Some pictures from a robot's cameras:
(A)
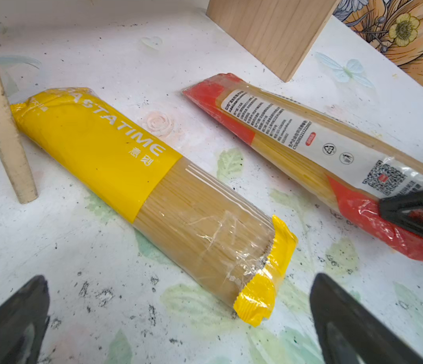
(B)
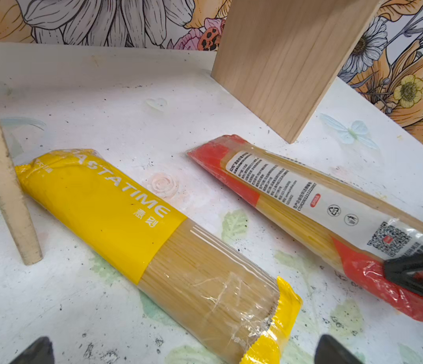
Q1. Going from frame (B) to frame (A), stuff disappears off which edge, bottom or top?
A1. top

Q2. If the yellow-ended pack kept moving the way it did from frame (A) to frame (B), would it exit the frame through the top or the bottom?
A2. the bottom

